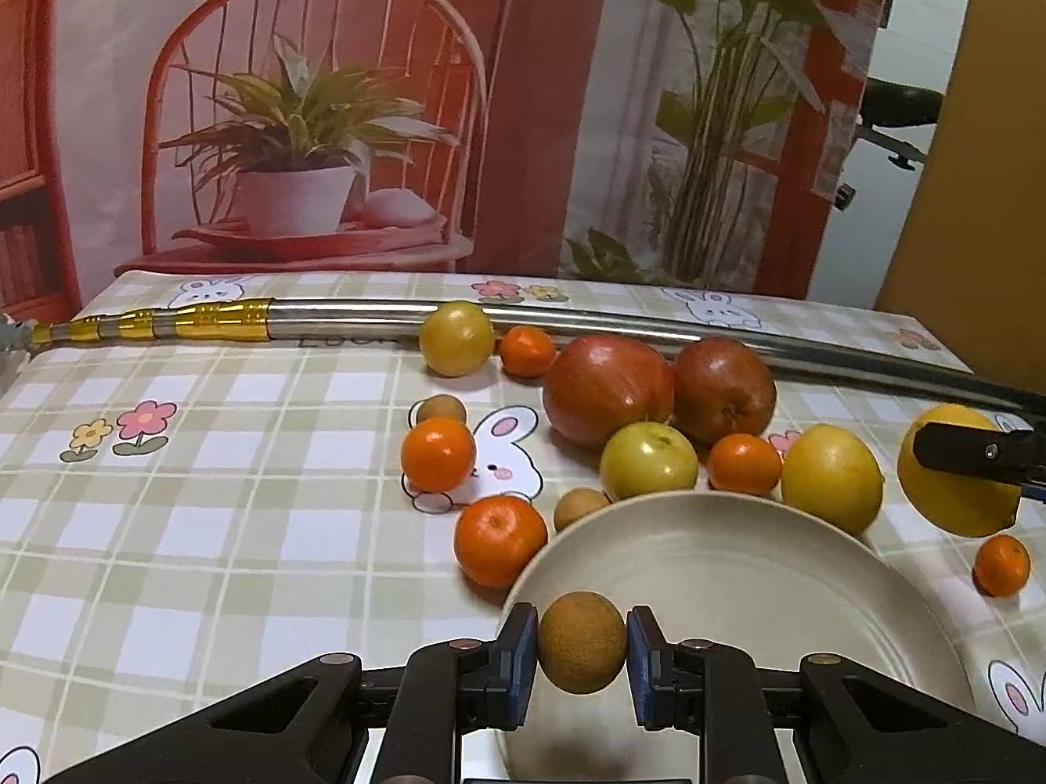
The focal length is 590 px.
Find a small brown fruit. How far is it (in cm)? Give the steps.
Location: (582, 640)
Edge pixels: (582, 591), (582, 694)
Span in the image = 694 − 591 = 103 px
Real span ≈ 2.6 cm
Depth = focal length × real span ÷ span in the image = 590 × 2.6 ÷ 103 = 14.9 cm
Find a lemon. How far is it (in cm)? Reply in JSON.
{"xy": [831, 474], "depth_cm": 27.0}
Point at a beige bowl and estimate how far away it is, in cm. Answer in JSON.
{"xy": [756, 577], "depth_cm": 25.9}
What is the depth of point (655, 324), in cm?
40.6
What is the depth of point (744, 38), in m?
0.551
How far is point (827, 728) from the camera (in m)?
0.077
